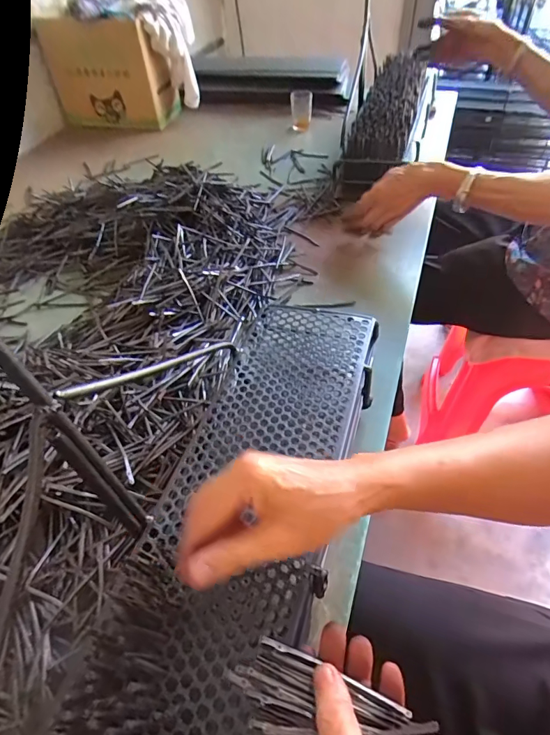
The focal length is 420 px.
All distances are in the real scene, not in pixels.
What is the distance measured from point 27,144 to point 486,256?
1403 millimetres

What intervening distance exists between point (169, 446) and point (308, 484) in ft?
0.84

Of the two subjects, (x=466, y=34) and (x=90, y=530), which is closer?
(x=90, y=530)

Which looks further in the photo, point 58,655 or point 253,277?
point 253,277

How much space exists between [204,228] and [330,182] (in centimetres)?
33.0

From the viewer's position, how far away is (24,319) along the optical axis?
684 mm

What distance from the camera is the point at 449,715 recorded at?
13.51 inches

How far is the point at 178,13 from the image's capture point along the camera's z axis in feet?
3.66

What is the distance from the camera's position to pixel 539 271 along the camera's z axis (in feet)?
2.28

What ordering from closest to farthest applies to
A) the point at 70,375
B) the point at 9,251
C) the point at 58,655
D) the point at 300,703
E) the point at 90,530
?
the point at 300,703 → the point at 58,655 → the point at 90,530 → the point at 70,375 → the point at 9,251

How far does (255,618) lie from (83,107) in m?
1.45

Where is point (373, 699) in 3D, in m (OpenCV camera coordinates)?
(0.058, 0.197, 0.245)

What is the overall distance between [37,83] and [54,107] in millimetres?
67

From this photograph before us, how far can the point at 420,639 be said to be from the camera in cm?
37.6

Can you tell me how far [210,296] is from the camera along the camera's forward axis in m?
0.64

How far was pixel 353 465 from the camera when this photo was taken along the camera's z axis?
0.940 ft

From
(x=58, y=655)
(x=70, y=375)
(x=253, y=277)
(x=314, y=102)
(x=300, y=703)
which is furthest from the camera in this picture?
(x=314, y=102)

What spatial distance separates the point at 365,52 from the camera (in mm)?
1053

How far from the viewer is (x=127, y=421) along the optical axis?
19.18 inches

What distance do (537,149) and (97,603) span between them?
7.909 ft

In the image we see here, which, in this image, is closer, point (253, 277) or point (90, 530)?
point (90, 530)

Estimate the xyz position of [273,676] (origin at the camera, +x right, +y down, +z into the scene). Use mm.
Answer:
(-1, 187, 250)

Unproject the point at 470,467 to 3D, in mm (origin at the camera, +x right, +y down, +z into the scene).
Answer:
(136, 70, 293)
